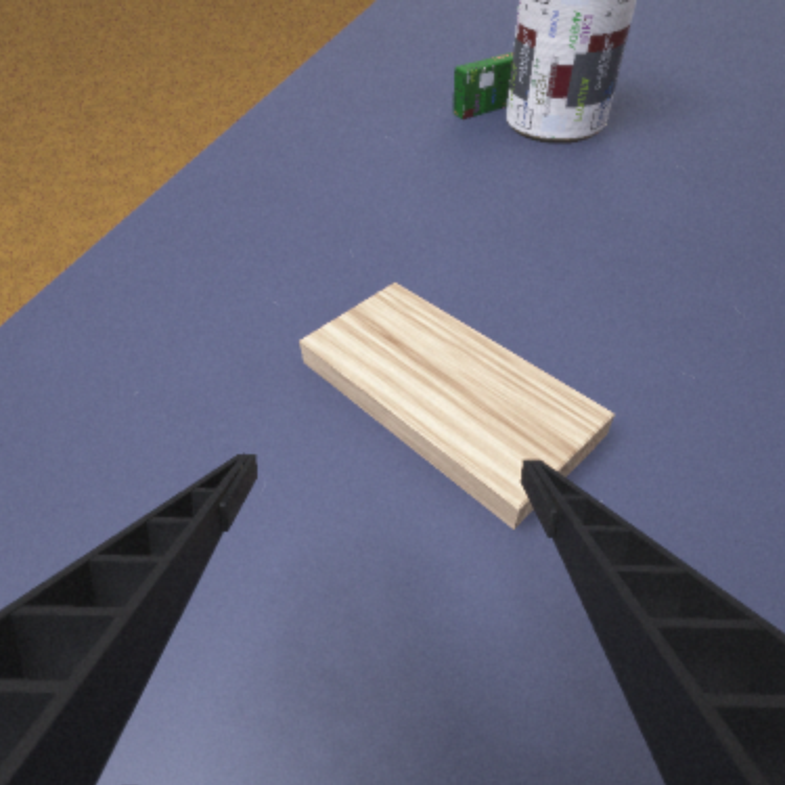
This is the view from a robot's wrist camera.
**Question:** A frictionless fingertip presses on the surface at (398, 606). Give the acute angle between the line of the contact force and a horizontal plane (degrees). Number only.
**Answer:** 90

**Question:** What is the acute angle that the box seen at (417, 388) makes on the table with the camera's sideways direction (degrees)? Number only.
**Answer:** 46

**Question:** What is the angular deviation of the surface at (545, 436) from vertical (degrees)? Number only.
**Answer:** 90

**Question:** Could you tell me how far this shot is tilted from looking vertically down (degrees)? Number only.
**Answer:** 43

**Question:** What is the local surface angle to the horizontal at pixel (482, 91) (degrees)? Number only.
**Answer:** 90

